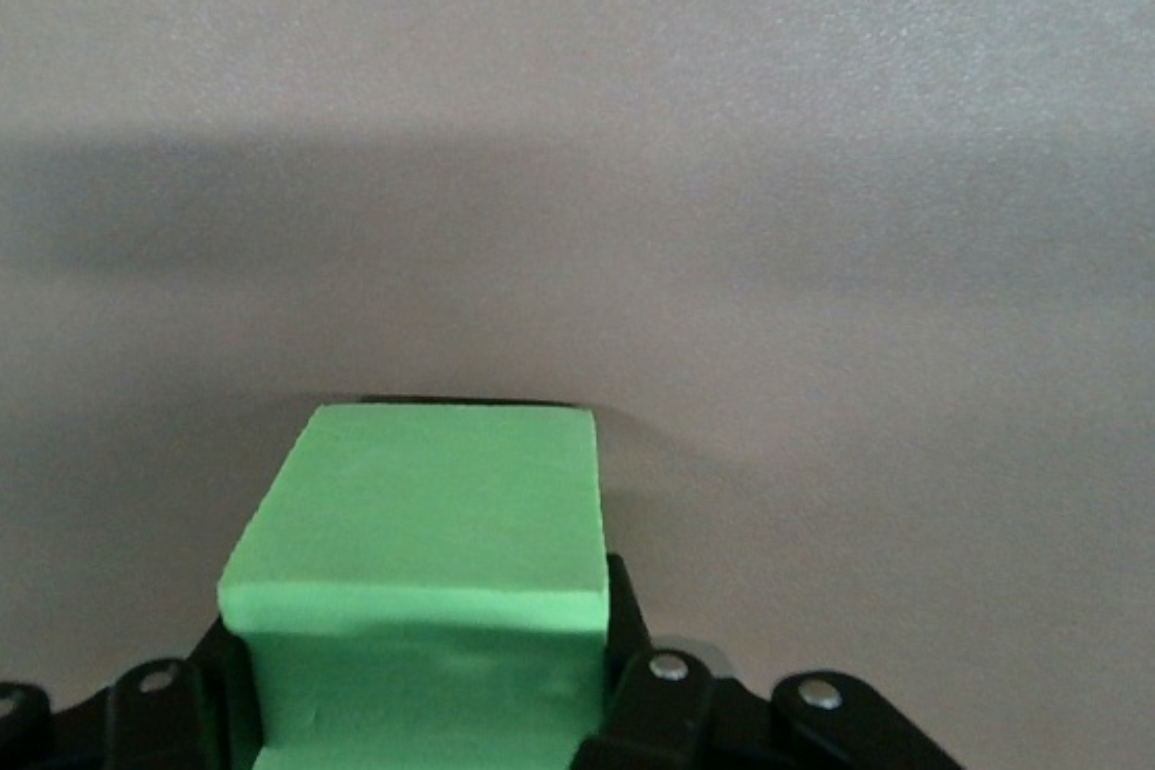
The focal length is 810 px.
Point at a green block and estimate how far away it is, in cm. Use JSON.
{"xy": [415, 581], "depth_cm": 11.9}
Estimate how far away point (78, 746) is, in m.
0.105
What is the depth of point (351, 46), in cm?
16.7
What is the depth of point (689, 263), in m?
0.168
